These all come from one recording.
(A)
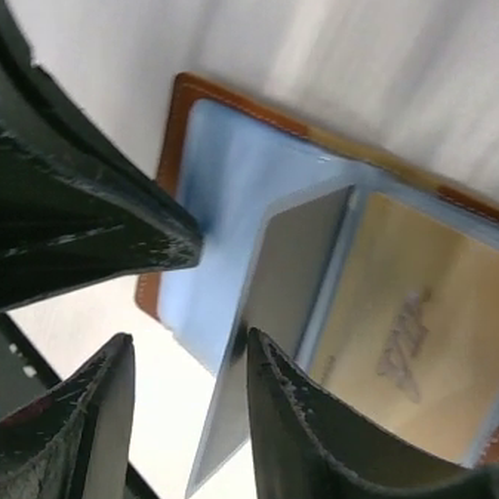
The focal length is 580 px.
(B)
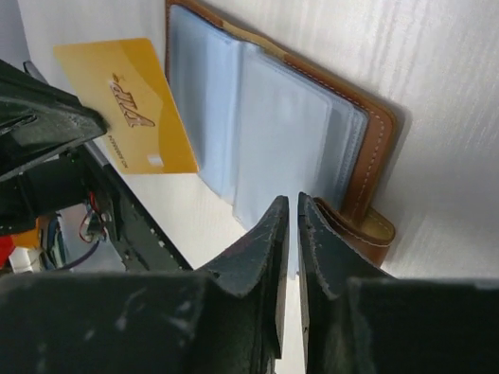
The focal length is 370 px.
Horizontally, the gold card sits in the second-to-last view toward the right.
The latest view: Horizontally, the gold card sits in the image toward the left.
